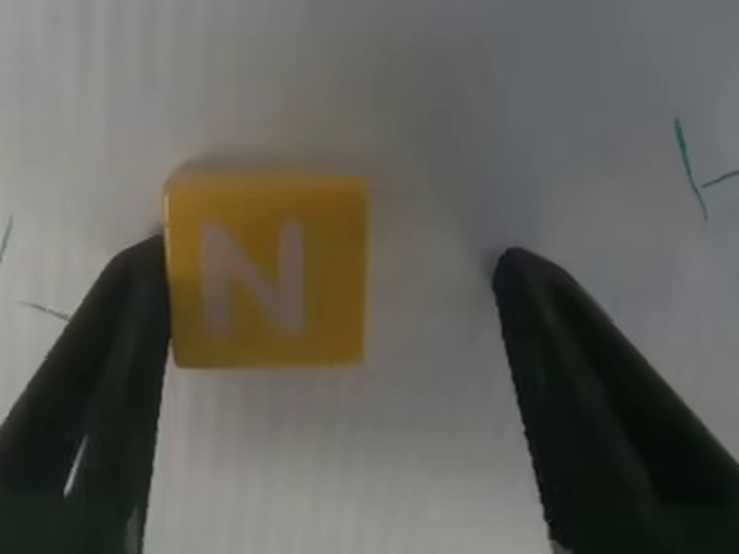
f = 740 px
Prompt: Along the viewing direction, how far away is the spot at pixel (461, 489)?
Response: 139 millimetres

Prompt: Is the spot at pixel (678, 445) or is the spot at pixel (179, 397) the farther one from the camera?
Response: the spot at pixel (179, 397)

Prompt: Which of the spot at pixel (512, 470) and the spot at pixel (612, 338) is at the front, depth-wise?
Response: the spot at pixel (612, 338)

Prompt: Camera-to-spot at pixel (210, 169) range?
Response: 114 millimetres

Prompt: What is the distance between the camera and the spot at pixel (591, 343)?
Response: 112 millimetres

